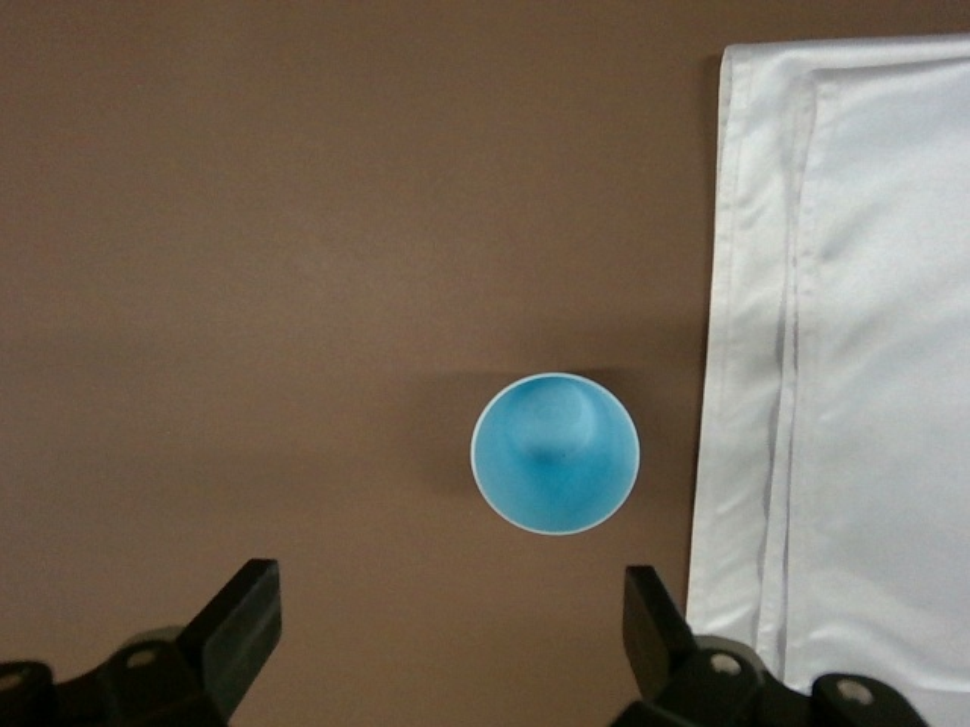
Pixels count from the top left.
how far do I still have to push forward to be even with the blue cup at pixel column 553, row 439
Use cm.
Looks like 19.0cm.
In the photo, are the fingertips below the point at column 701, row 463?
Yes.
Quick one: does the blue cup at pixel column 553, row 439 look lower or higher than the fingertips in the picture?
In the picture, the blue cup at pixel column 553, row 439 appears higher than the fingertips.
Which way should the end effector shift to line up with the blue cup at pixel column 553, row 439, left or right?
Right, I think.
